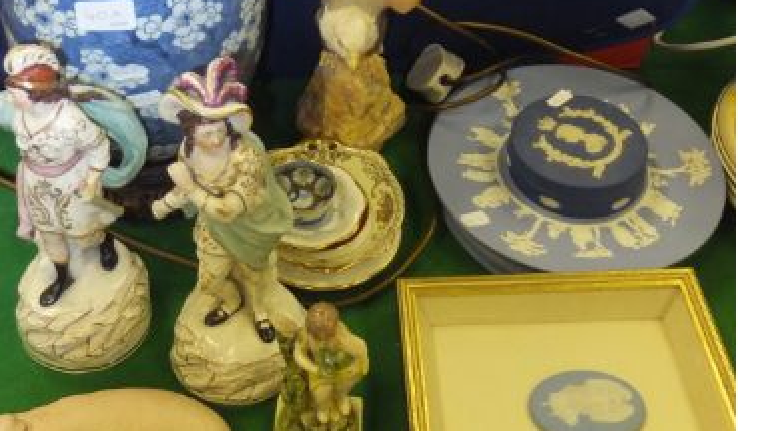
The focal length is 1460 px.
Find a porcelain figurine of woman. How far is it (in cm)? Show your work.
Pixel: (229, 241)
Edges: (213, 61), (241, 401)
Size in the image = √((241 - 213)² + (401 - 61)²) = 341 px
Actual size ≈ 25.2 cm
Depth = focal length · actual size / size in the image = 1460 · 25.2 / 341 = 107.9 cm
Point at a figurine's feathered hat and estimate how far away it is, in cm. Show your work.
Pixel: (209, 95)
Edges: (161, 99), (245, 93)
Size in the image = √((245 - 161)² + (99 - 93)²) = 84 px
Actual size ≈ 5.8 cm
Depth = focal length · actual size / size in the image = 1460 · 5.8 / 84 = 100.8 cm
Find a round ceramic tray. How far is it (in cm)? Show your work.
Pixel: (558, 235)
Edges: (428, 159), (724, 199)
Size in the image = √((724 - 428)² + (199 - 159)²) = 299 px
Actual size ≈ 26.1 cm
Depth = focal length · actual size / size in the image = 1460 · 26.1 / 299 = 127.4 cm
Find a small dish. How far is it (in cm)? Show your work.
Pixel: (361, 239)
Edges: (333, 287), (359, 151)
Size in the image = √((359 - 333)² + (287 - 151)²) = 138 px
Actual size ≈ 11.8 cm
Depth = focal length · actual size / size in the image = 1460 · 11.8 / 138 = 124.8 cm
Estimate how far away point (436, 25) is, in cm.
142.9
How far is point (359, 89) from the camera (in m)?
1.300
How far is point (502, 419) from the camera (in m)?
1.135
